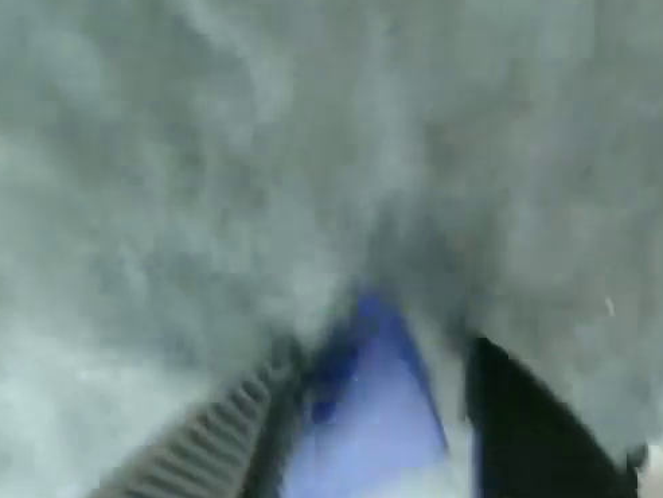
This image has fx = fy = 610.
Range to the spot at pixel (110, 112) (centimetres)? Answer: 8.2 centimetres.
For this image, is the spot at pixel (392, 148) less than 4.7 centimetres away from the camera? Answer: No.
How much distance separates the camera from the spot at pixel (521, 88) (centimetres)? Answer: 9.4 centimetres.
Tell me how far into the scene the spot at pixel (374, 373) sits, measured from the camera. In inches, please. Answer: 4.7 inches.
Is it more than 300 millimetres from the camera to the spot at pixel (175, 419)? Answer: No.
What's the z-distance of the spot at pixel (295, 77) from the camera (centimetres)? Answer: 8.5 centimetres.
